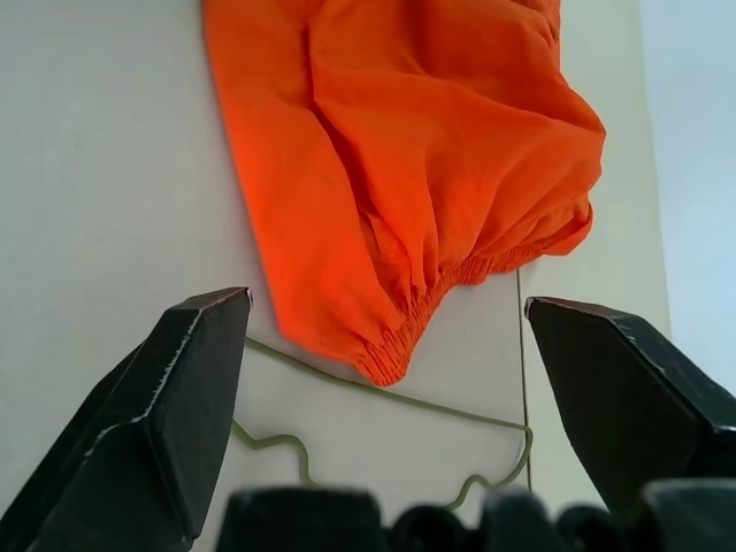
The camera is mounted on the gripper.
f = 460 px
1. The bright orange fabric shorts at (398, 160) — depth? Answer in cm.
approx. 22.7 cm
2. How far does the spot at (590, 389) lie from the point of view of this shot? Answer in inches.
approx. 3.1 in
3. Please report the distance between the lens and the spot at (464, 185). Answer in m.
approx. 0.239 m
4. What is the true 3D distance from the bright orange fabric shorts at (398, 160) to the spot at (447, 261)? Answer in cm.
approx. 6.1 cm
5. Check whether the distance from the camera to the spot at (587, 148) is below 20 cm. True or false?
false
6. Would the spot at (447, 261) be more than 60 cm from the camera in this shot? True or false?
false
